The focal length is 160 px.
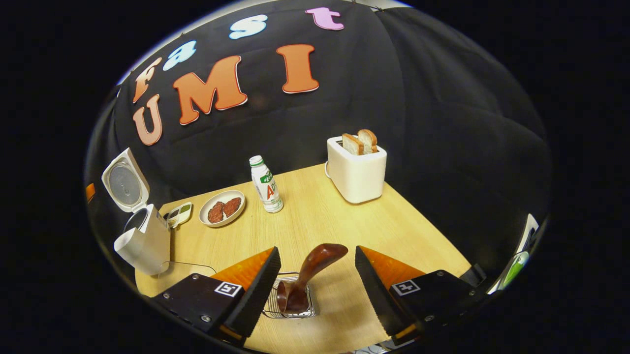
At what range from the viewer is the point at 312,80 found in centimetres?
58.2

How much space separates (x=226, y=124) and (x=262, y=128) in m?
0.177

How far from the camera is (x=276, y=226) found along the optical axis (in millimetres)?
423

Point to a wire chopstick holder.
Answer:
(272,302)

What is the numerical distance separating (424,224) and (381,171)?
0.204 m

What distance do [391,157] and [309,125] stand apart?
53.0cm

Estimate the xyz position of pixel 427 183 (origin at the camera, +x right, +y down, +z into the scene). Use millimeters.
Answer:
(607, 20, 713)

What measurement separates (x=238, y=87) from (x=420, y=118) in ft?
2.921

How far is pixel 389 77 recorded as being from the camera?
0.614 metres

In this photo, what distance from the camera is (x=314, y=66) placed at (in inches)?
21.28

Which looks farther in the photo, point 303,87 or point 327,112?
point 327,112

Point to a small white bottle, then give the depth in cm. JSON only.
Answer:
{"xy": [266, 184], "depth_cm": 42.6}

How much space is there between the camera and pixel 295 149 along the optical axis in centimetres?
75.2

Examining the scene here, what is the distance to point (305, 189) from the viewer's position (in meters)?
0.583

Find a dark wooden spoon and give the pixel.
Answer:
(317,263)

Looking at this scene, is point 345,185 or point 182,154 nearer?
point 345,185

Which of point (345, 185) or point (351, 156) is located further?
point (345, 185)

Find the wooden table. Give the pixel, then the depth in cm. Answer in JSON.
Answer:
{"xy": [320, 211], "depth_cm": 45.8}

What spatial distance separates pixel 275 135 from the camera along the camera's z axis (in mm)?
692

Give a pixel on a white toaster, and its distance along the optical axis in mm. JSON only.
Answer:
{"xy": [357, 169], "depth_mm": 386}

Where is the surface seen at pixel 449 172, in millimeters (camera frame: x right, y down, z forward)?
(646, -45, 569)

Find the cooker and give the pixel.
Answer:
(142, 241)

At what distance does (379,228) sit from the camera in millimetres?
359
